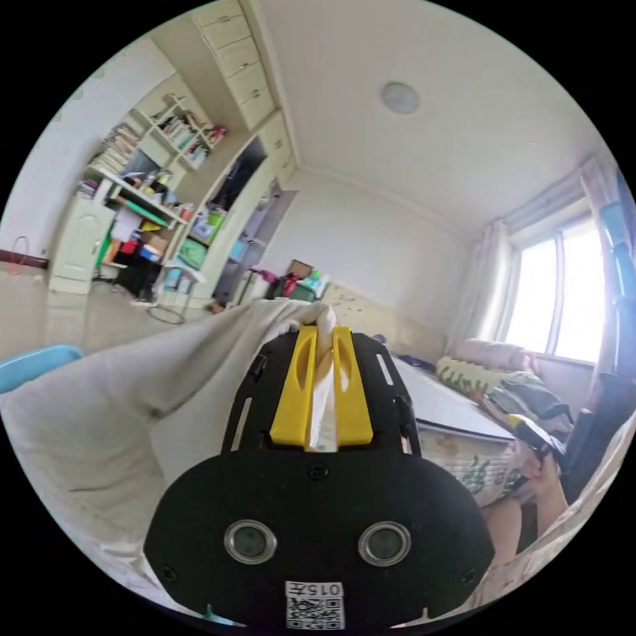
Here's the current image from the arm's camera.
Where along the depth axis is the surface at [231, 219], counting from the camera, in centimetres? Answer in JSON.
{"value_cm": 336.3}

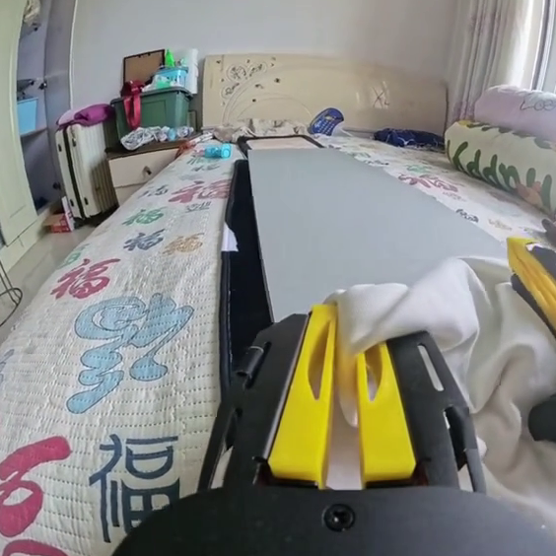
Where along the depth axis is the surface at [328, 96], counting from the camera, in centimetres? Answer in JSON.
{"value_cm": 303.2}

